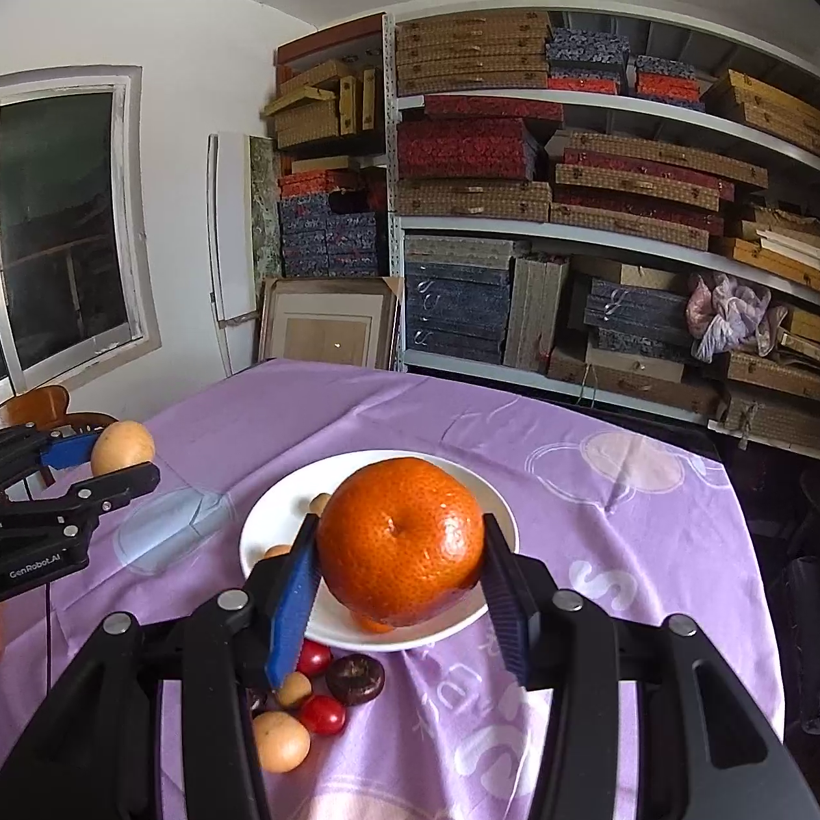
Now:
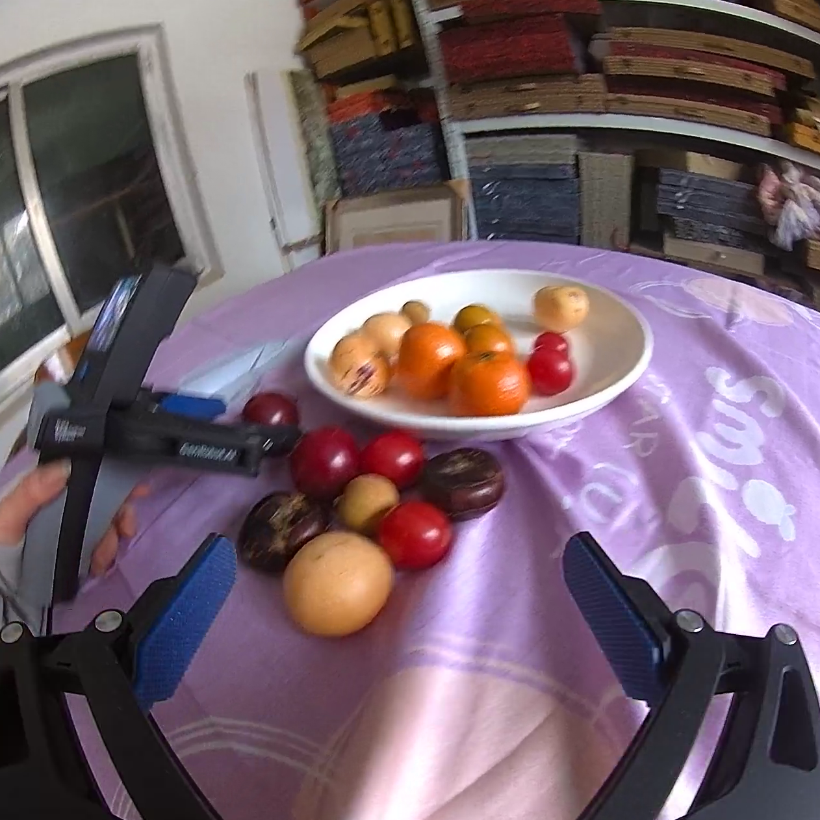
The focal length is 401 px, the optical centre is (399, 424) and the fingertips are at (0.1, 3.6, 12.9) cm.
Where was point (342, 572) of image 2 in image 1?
[281, 742]
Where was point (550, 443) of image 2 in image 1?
[421, 648]
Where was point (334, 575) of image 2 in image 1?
[277, 744]
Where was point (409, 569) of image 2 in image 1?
[320, 734]
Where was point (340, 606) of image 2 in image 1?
[280, 760]
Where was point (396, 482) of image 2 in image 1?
[310, 675]
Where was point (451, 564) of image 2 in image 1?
[347, 734]
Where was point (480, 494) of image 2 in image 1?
[365, 693]
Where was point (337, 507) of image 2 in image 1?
[273, 694]
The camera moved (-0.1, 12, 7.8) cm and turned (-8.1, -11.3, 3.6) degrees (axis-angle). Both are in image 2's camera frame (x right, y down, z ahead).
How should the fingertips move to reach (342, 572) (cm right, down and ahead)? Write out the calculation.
Match in image 1: (281, 742)
Lens distortion: too large to triangulate
Depth by eye ≈ 14.4 cm
Right of the camera ≈ -2.2 cm
Down from the camera ≈ 5.6 cm
From the fingertips = (right, down, depth) - fingertips = (-2.2, 5.6, 14.4) - (0.1, 3.6, 12.9) = (-2.3, 2.0, 1.5) cm
Between the fingers? no
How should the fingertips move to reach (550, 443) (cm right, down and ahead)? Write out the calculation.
Match in image 1: (421, 648)
Lens distortion: too large to triangulate
Depth by eye ≈ 21.1 cm
Right of the camera ≈ 8.4 cm
Down from the camera ≈ 1.0 cm
From the fingertips = (right, down, depth) - fingertips = (8.4, 1.0, 21.1) - (0.1, 3.6, 12.9) = (8.3, -2.6, 8.2) cm
Between the fingers? no
